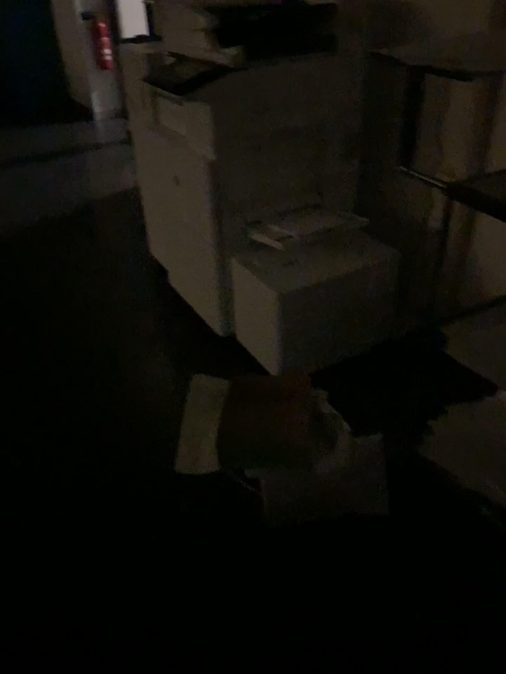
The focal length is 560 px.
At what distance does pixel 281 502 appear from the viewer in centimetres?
150

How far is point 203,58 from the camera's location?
1.91 metres

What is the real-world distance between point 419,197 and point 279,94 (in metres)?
0.66

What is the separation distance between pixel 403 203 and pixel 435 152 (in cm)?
33

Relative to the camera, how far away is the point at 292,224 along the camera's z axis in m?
2.03

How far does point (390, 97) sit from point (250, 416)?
4.31 ft

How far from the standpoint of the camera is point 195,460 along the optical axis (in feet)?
4.97

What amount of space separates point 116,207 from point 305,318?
2134 millimetres

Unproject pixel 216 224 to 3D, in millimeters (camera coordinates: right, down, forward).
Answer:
(-130, -387, 2053)

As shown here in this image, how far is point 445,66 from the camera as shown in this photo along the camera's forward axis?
5.85ft

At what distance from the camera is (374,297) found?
2135 mm

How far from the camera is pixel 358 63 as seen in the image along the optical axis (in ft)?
6.77

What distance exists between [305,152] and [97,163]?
2918 millimetres

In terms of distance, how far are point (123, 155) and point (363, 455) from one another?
3651 millimetres

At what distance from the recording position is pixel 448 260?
2.14 m

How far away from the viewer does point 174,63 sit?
2.15m

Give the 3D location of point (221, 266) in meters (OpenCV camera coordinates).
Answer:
(-0.11, -0.24, 2.08)

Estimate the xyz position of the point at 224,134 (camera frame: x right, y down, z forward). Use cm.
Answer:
(-9, -66, 190)
